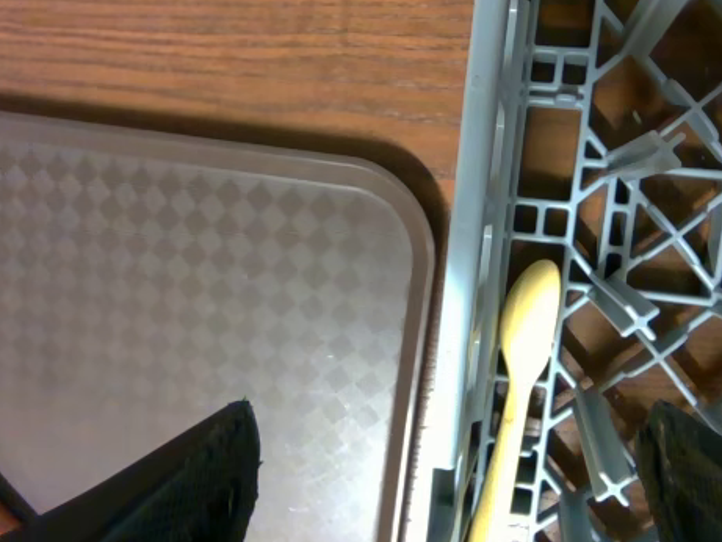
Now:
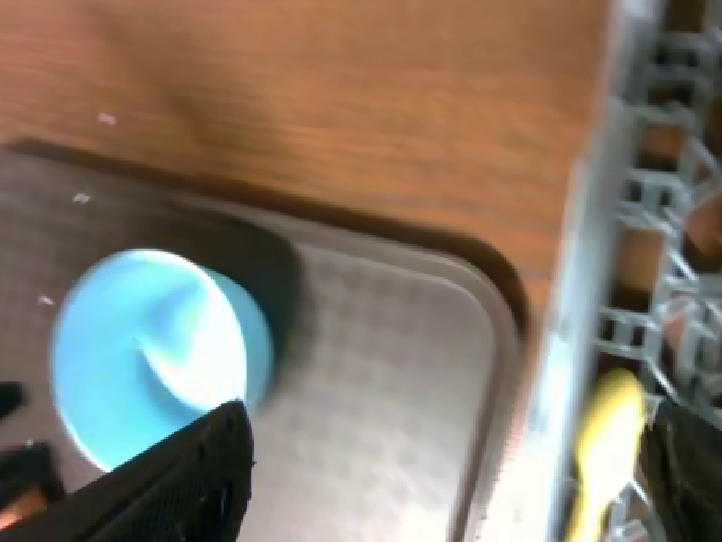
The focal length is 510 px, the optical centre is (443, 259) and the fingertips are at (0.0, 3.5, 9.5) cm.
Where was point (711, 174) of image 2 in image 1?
[617, 40]
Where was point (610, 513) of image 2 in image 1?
[537, 399]
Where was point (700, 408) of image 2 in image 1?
[619, 287]
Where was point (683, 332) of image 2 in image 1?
[603, 215]
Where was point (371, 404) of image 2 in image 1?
[298, 329]
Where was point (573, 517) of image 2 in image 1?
[504, 412]
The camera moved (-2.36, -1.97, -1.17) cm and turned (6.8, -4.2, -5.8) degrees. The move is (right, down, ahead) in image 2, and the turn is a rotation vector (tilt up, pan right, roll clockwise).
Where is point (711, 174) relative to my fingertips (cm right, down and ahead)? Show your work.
Match in image 1: (617, 40)
Lens distortion: small
Corrected for the turn = (617, 40) rotated by (-6.8, 4.2, 5.8) degrees = (670, 123)
Shift in y = 123 - 174 = -51 px
Pixels from centre = 123 - 259 = -136 px
Depth = (focal length * move down - pixels from centre * move ahead) / shift = (510 * (-1.97) - (-136) * (-1.17)) / (-51) = (-1004.7 - 159.12) / (-51) = -1163.82 / (-51) = 22.8 cm
Right of the camera ~ 12.2 cm
Down from the camera ~ -3.8 cm
From the fingertips = (right, down, depth) - fingertips = (12.2, -3.8, 22.8) - (0.0, 3.5, 9.5) = (12.2, -7.3, 13.3) cm
Would closing now pinch that exact spot? no
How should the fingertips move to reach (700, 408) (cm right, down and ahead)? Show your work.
Match in image 1: (619, 287)
Lens distortion: small
Corrected for the turn = (619, 287) rotated by (-6.8, 4.2, 5.8) degrees = (658, 371)
Shift in x = 658 - 700 = -42 px
Pixels from centre = 658 - 443 = 215 px
Depth = (focal length * move right - pixels from centre * move ahead) / shift = (510 * (-2.36) - 215 * (-1.17)) / (-42) = (-1203.6 - (-251.55)) / (-42) = -952.05 / (-42) = 22.7 cm
Right of the camera = (x - centre x) * depth / focal length = (700 - 443) * 22.7 / 510 = 11.4 cm
Down from the camera = (y - centre y) * depth / focal length = (408 - 259) * 22.7 / 510 = 6.6 cm
From the fingertips = (right, down, depth) - fingertips = (11.4, 6.6, 22.7) - (0.0, 3.5, 9.5) = (11.4, 3.1, 13.2) cm
Would closing now pinch that exact spot? no
